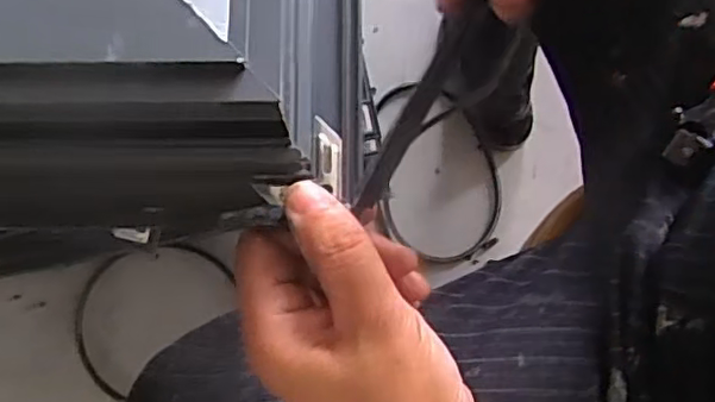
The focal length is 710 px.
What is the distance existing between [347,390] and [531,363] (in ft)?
0.89

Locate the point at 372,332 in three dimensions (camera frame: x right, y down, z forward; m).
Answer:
(0.005, 0.045, 0.241)

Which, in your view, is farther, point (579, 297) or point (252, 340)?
point (579, 297)

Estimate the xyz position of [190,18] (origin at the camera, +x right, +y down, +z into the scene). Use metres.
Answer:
(-0.047, -0.052, 0.205)

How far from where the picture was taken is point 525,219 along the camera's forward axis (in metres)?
0.98

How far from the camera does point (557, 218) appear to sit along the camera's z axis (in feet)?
2.08

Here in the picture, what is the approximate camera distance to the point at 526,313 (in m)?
0.51

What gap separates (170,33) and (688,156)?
0.40 metres

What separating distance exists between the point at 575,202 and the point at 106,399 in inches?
25.23

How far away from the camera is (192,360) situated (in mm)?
504

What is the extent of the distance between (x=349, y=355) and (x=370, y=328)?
0.01m

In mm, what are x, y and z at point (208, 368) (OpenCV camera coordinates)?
(-104, 118, 495)

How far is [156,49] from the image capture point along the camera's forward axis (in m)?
0.20

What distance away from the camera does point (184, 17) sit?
204mm

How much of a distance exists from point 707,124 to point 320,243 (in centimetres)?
36.0

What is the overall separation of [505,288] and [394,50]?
594 millimetres

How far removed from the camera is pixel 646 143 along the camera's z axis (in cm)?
51.9

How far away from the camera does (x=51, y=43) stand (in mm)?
203

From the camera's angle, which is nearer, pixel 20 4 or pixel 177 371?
pixel 20 4

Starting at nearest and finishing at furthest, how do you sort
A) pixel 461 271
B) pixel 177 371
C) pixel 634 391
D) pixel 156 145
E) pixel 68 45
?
pixel 68 45
pixel 156 145
pixel 634 391
pixel 177 371
pixel 461 271

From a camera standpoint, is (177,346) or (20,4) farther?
(177,346)

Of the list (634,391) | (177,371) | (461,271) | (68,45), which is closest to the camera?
(68,45)

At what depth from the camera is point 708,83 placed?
507 mm
